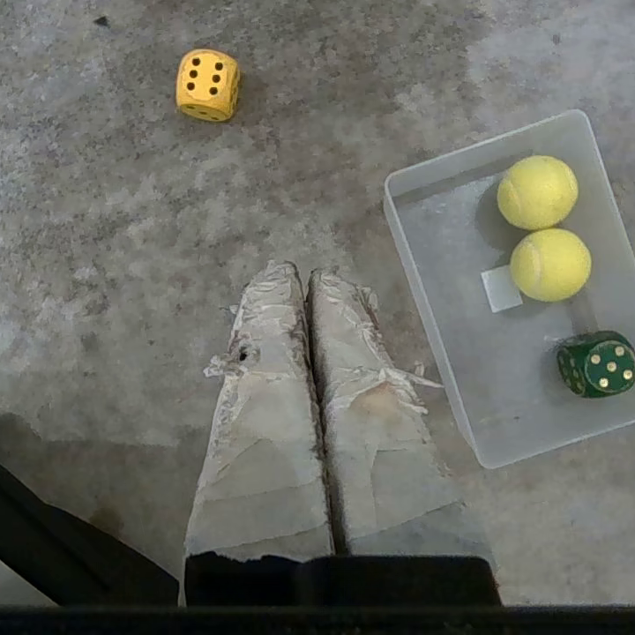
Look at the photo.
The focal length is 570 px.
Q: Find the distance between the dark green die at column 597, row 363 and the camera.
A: ~49.9 centimeters
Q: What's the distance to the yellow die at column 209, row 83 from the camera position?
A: ~51.4 centimeters
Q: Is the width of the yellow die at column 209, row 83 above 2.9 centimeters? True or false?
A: true
